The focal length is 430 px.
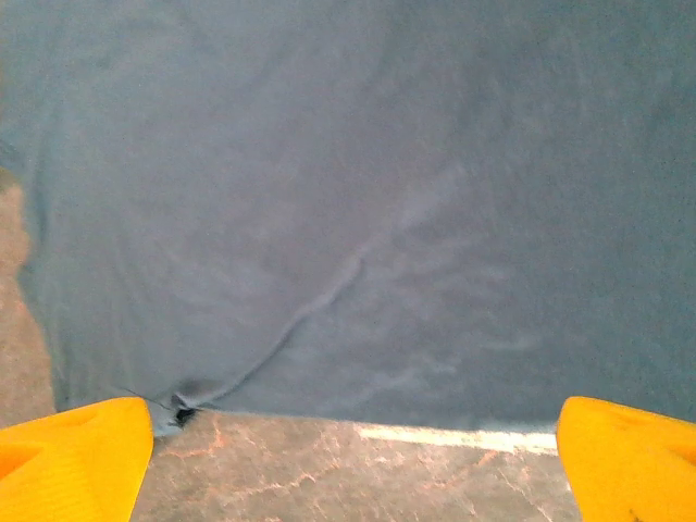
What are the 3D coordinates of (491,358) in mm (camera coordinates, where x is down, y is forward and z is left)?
(54, 227, -74)

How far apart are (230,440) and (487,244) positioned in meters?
0.258

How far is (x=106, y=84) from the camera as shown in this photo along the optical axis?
380 millimetres

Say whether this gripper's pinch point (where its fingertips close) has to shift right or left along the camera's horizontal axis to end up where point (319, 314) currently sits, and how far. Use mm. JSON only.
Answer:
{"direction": "left", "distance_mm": 22}

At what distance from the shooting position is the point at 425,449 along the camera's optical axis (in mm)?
252

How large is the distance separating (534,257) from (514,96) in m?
0.080

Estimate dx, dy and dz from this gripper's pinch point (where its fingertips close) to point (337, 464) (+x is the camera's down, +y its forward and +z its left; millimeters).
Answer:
(105, 193, 10)

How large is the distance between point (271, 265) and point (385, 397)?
11.8cm

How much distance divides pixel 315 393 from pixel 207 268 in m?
0.130

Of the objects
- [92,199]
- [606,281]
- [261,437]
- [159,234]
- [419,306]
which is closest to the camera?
[606,281]

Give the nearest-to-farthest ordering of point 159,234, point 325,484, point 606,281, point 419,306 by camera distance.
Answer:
point 606,281
point 419,306
point 325,484
point 159,234

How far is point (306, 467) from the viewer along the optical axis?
0.988ft

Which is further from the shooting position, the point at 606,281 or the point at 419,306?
the point at 419,306

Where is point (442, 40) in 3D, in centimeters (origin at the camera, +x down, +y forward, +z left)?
(-11.5, 22.5, -4.8)

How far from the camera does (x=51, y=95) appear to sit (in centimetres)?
42.9

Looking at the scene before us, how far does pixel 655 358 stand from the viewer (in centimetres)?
19.0

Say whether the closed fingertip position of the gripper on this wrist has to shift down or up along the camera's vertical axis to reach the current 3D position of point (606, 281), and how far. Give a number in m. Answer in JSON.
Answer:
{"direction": "up", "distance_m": 0.024}

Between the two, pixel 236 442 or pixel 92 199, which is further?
pixel 92 199

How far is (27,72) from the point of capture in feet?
1.473

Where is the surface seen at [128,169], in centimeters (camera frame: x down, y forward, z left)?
(-7.8, 37.4, 19.8)

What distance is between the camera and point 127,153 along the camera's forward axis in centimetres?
37.3

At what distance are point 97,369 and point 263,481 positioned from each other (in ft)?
0.751

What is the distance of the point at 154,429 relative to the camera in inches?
15.36

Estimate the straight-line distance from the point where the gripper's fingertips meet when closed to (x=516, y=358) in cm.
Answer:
15.4

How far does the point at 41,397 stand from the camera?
504 millimetres

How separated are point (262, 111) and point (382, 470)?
0.250m

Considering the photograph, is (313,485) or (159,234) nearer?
(313,485)
